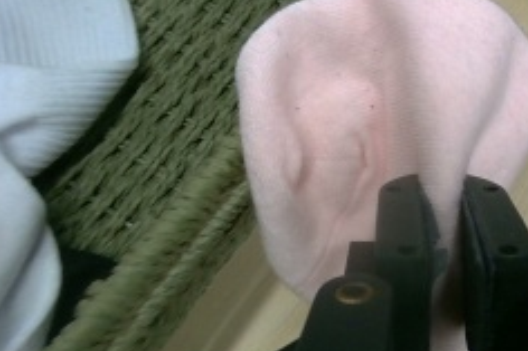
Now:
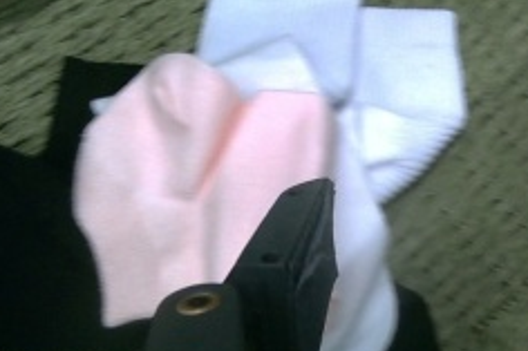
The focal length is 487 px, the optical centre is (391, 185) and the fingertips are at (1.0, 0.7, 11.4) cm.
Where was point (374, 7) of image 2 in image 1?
out of view
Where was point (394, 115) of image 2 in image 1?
[32, 69]
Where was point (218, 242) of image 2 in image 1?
out of view
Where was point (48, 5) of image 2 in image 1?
out of view
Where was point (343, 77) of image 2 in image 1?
out of view
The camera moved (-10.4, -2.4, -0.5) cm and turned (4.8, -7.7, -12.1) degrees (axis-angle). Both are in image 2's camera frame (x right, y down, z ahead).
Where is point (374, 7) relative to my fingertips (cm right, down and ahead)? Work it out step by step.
In image 1: out of view, so can't triangulate
Estimated depth ≈ 23.3 cm
Right of the camera = (x - centre x) · depth / focal length = (374 - 391) · 23.3 / 487 = -0.8 cm
Down from the camera = (y - centre y) · depth / focal length = (7 - 185) · 23.3 / 487 = -8.5 cm
From the fingertips = (right, down, depth) - fingertips = (-0.8, -8.5, 23.3) - (1.0, 0.7, 11.4) = (-1.8, -9.2, 11.9) cm
If I closed now, would that point be between the fingertips? no
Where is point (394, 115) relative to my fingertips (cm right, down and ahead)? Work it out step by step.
In image 1: (32, 69)
Lens distortion: small
Without the rotation = (32, 69) rotated by (-4.8, 7.7, 12.1) degrees = (154, 60)
Parallax in x = 154 - 394 = -240 px
Pixels from centre = 154 - 391 = -237 px
Depth = (focal length · move right - pixels from centre · move ahead) / parallax = (487 · (-10.4) - (-237) · (-0.5)) / (-240) = (-5064.8 - 118.5) / (-240) = -5183.3 / (-240) = 21.6 cm
Right of the camera = (x - centre x) · depth / focal length = (394 - 391) · 21.6 / 487 = 0.1 cm
Down from the camera = (y - centre y) · depth / focal length = (115 - 185) · 21.6 / 487 = -3.1 cm
From the fingertips = (right, down, depth) - fingertips = (0.1, -3.1, 21.6) - (1.0, 0.7, 11.4) = (-0.9, -3.8, 10.2) cm
If I closed now, would that point be between the fingertips? no
